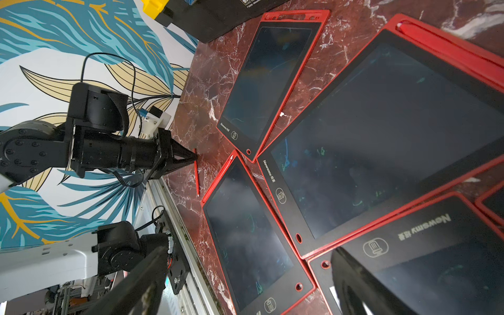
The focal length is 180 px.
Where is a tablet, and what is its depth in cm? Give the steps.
Location: (399, 130)
Edge pixels: (352, 59), (422, 199)
Size in the image = √((422 - 352)² + (199 - 59)²) = 157 px
True size ≈ 14.7 cm
Distance = focal length × true size / size in the image = 180 × 14.7 / 157 = 16.9 cm
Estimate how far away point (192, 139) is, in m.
0.47
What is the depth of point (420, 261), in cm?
13.9
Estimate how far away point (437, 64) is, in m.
0.15
